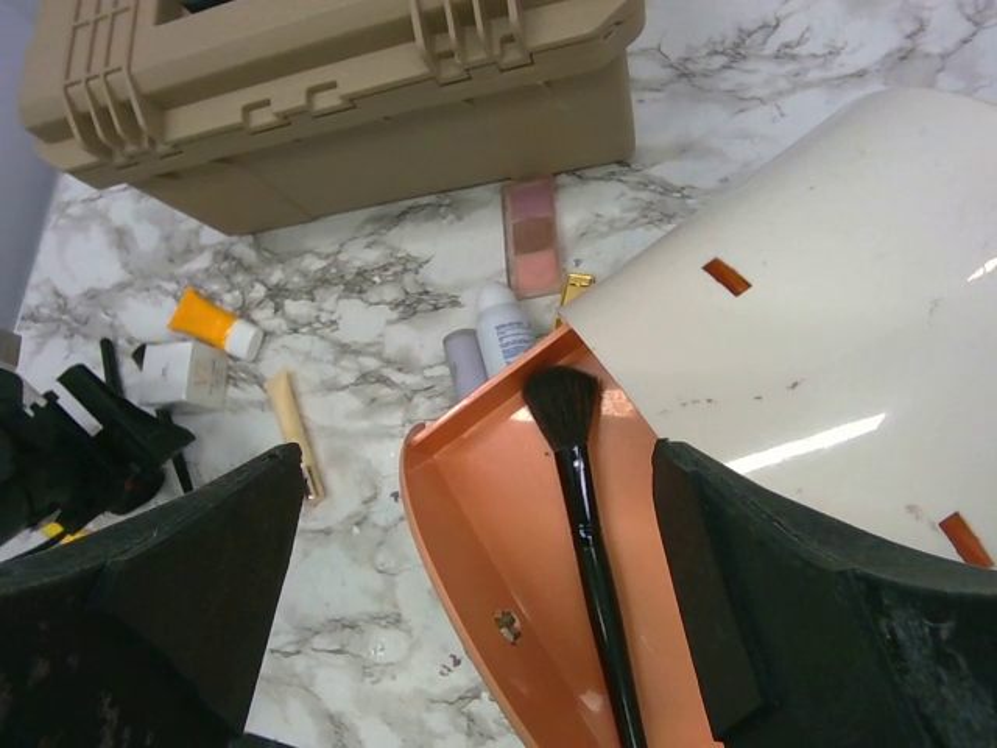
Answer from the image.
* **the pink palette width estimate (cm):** 4.4
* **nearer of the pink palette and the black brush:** black brush
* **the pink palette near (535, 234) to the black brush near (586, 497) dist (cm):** 29.6
